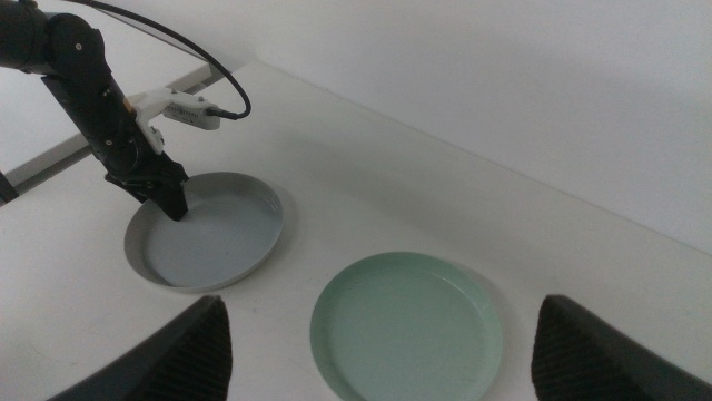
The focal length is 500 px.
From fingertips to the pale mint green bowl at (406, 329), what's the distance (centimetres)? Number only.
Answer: 41.0
